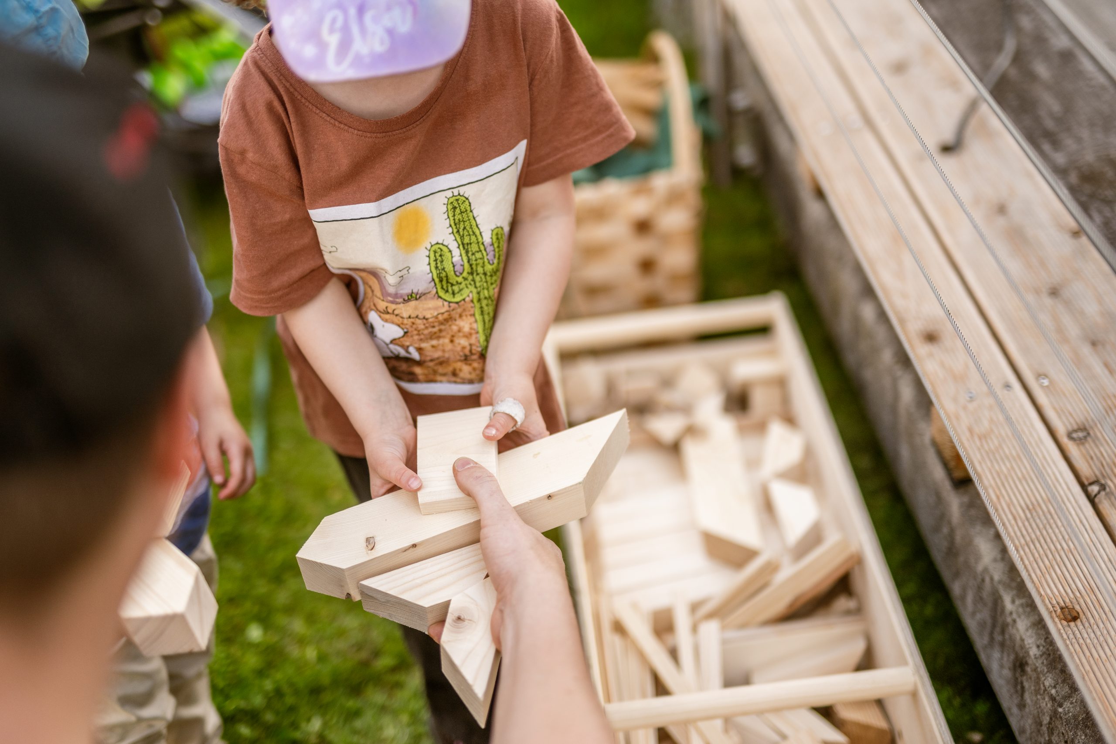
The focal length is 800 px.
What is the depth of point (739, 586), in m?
1.731
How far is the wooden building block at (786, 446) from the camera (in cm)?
205.7
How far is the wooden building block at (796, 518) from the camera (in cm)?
188.0
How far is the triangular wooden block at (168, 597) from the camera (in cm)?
94.5
